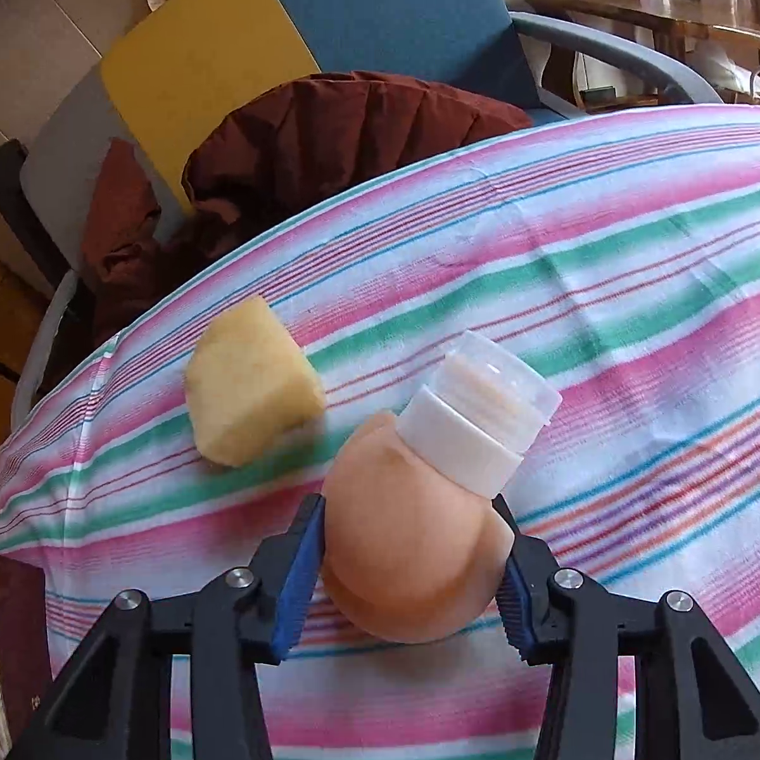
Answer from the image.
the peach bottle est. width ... 0.045 meters
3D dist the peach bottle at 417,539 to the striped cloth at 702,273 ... 0.165 meters
